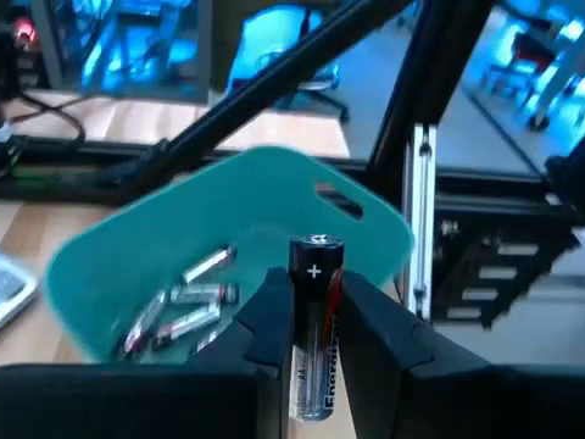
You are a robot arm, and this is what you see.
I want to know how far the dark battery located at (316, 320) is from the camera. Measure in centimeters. 9.8
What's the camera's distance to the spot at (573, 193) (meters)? 0.414
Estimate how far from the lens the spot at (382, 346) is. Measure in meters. 0.067
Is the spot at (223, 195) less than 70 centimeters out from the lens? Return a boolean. true
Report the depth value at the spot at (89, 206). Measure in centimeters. 32.1
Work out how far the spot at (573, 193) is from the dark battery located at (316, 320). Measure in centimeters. 42.8
